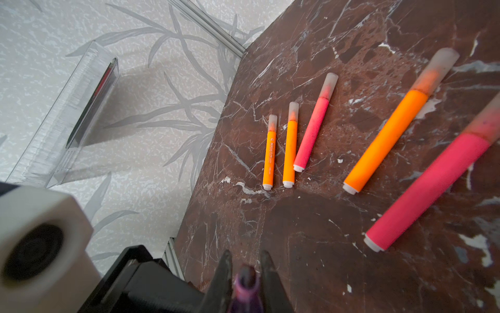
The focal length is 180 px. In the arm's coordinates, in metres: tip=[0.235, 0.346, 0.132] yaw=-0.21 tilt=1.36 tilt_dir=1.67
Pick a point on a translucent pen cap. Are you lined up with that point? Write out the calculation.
Translucent pen cap: pixel (330, 80)
Where the gripper would land if it went straight down: (241, 258)
Gap right in the image ≈ 0.065 m
Gap up in the image ≈ 0.205 m
Image right, in the arm's axes = (cos(yaw), sin(yaw)) = (cos(-0.21), sin(-0.21)) = (0.978, -0.208)
Image up, in the arm's axes = (-sin(yaw), cos(yaw)) = (0.208, 0.978)
Move = gap right · image right + gap up · image up = 0.065 · (0.978, -0.208) + 0.205 · (0.208, 0.978) = (0.106, 0.187) m
Goal = tip + move = (0.235, 0.346) + (0.106, 0.187) = (0.341, 0.533) m
Distance to move = √(0.106² + 0.187²) = 0.215 m
Lined up (within 0.02 m)? 0.215 ≥ 0.02, so no
